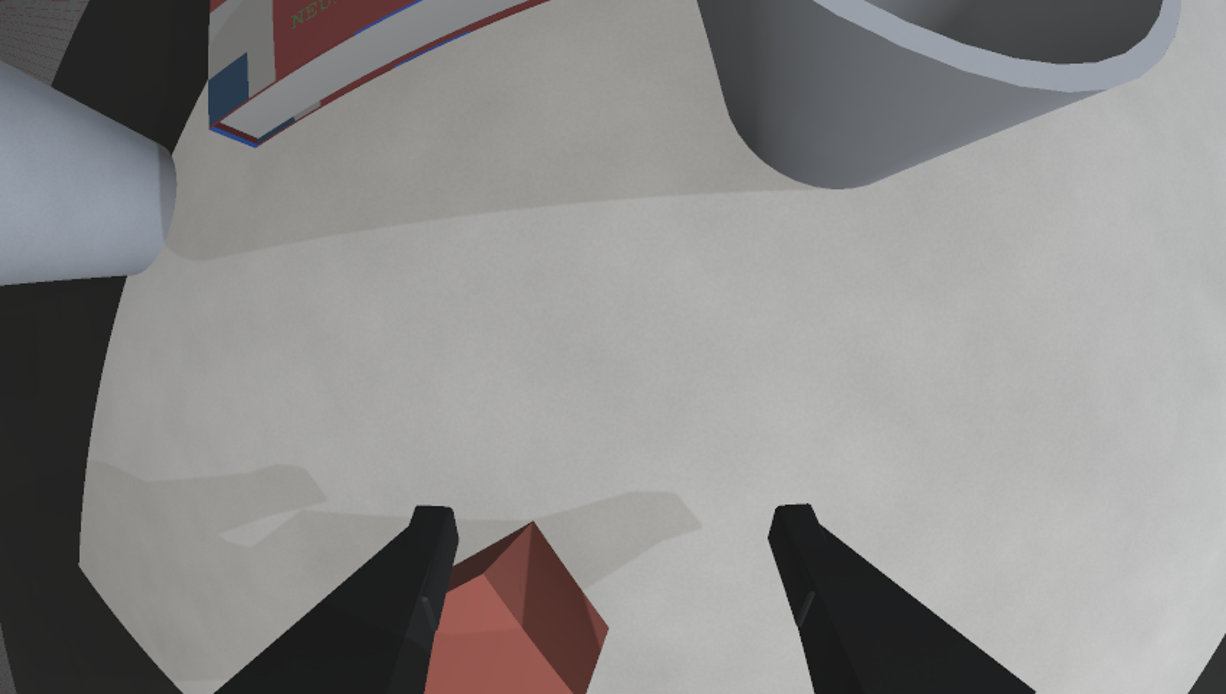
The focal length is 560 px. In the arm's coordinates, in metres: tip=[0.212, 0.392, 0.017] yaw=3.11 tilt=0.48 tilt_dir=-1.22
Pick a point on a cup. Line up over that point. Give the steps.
Cup: at (75, 188)
Going straight down, the gripper lands at: (628, 499)
Gap right in the image ≈ -0.153 m
Gap up in the image ≈ 0.080 m
Image right, in the arm's axes = (cos(yaw), sin(yaw)) = (cos(3.11), sin(3.11)) = (-1.000, 0.032)
Image up, in the arm's axes = (-sin(yaw), cos(yaw)) = (-0.032, -1.000)
Move = gap right × image right + gap up × image up = -0.153 × (-1.000, 0.032) + 0.080 × (-0.032, -1.000) = (0.150, -0.085) m
Target = tip + move = (0.212, 0.392) + (0.150, -0.085) = (0.362, 0.307) m
Distance to move = √(0.150² + (-0.085)²) = 0.172 m
Already lined up (within 0.02 m)? 0.172 ≥ 0.02, so no
